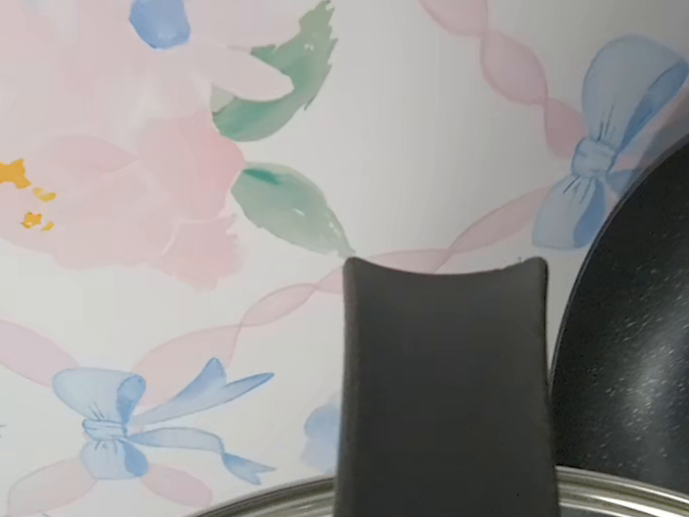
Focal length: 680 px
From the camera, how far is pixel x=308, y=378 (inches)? about 21.3 in
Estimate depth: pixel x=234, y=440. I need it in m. about 0.583 m
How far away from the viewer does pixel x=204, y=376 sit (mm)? about 531 mm
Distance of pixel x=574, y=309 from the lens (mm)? about 394 mm
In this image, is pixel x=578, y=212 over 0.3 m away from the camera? yes
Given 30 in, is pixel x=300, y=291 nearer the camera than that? yes
